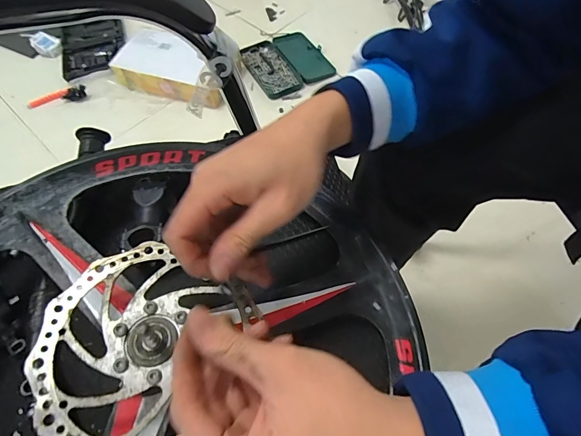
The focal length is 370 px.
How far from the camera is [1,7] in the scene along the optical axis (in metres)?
0.280

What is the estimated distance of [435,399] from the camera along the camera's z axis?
0.647ft

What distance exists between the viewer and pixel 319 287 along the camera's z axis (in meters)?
0.327

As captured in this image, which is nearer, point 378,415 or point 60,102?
point 378,415

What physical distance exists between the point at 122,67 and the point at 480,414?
1.217 metres

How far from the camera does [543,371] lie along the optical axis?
186 mm

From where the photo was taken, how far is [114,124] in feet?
3.720

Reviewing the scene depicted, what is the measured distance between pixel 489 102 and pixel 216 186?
0.758 feet

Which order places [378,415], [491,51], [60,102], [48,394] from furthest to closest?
[60,102] → [491,51] → [48,394] → [378,415]

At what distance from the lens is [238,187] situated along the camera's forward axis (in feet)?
0.732

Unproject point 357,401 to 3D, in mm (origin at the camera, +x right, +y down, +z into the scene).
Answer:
(32, 88, 178)

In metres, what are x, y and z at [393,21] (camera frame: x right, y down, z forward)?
(0.388, -0.741, 1.392)

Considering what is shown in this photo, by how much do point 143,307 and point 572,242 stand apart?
1.621 ft

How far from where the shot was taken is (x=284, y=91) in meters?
1.126

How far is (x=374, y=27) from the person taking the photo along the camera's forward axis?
1370 mm

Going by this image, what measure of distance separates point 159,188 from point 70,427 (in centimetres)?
21.7

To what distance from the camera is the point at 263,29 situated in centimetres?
127.5

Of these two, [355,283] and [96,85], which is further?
[96,85]

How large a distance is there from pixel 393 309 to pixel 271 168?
0.173 m

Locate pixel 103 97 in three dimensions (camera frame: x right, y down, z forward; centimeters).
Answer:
(-57.8, -37.2, 114.2)

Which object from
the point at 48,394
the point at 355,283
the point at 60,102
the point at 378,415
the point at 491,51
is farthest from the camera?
the point at 60,102

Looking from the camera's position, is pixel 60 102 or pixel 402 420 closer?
pixel 402 420

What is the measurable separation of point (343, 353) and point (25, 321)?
286 mm
